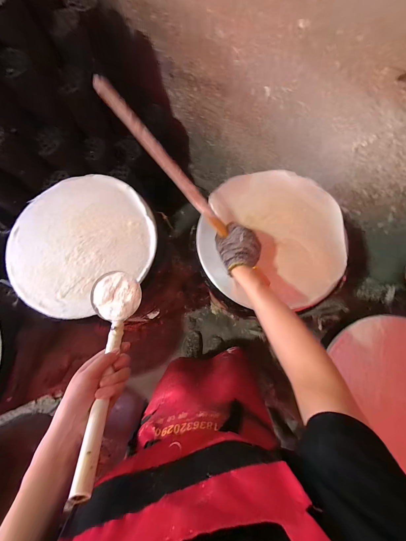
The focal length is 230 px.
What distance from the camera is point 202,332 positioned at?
1320mm

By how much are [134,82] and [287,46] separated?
644 mm

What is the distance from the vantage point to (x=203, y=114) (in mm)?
1043

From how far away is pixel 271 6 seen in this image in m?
0.607

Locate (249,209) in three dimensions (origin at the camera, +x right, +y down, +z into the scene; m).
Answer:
(0.123, -0.163, 0.605)

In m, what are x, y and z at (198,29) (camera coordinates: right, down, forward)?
(-0.015, -0.801, 0.757)

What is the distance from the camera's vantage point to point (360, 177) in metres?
0.919

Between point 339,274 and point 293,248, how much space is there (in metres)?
0.126

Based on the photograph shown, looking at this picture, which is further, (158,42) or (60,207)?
(158,42)

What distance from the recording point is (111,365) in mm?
340

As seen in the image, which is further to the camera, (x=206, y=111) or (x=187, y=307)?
(x=187, y=307)

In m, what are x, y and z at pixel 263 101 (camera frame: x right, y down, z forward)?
(0.226, -0.631, 0.848)

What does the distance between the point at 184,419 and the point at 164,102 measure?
1282 millimetres

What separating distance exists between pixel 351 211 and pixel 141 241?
1.046m

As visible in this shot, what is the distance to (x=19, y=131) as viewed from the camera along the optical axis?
2.444 feet

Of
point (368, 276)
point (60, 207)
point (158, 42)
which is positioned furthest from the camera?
point (368, 276)

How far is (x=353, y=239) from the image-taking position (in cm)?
126.6

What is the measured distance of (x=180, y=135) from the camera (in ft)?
4.008

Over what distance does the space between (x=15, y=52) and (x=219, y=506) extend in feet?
3.560

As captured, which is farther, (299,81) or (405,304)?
(405,304)

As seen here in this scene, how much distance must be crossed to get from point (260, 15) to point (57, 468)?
1059 millimetres

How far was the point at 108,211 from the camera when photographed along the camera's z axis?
1.956 feet

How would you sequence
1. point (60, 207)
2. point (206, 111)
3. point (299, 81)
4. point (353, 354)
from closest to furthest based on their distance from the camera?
point (353, 354), point (60, 207), point (299, 81), point (206, 111)
